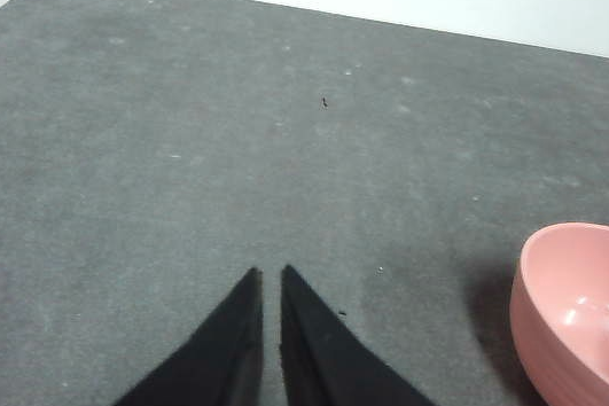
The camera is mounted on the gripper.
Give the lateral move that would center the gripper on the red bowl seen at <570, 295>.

My estimate is 15.6 cm to the right.

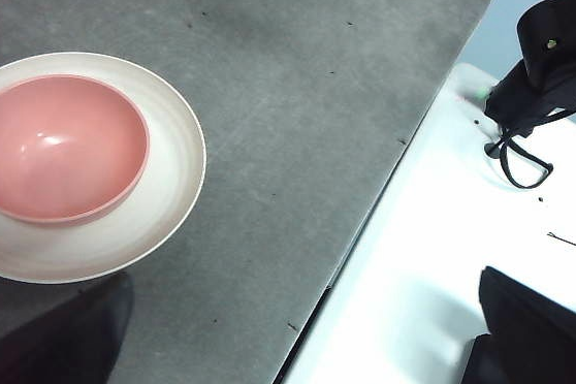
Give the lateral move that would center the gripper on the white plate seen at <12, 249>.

My estimate is 21.3 cm to the left.

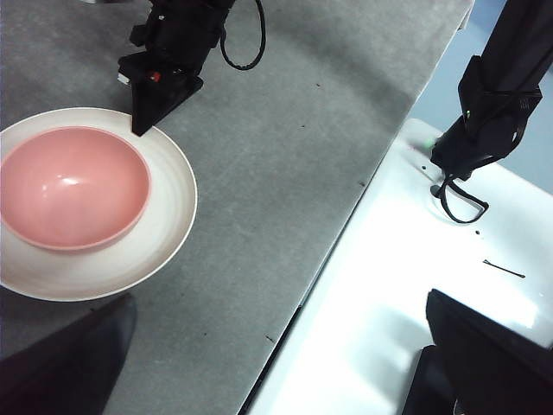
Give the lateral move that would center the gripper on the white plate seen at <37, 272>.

My estimate is 21.2 cm to the left.

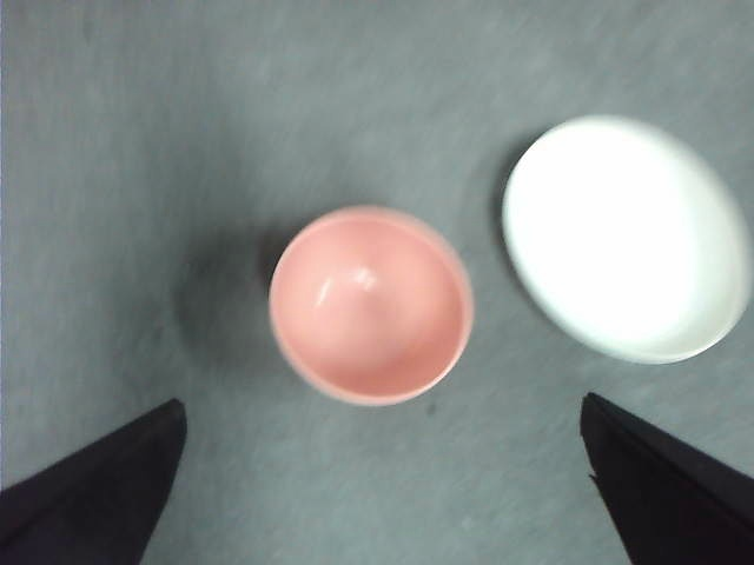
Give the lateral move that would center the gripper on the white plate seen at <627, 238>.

My estimate is 19.2 cm to the right.

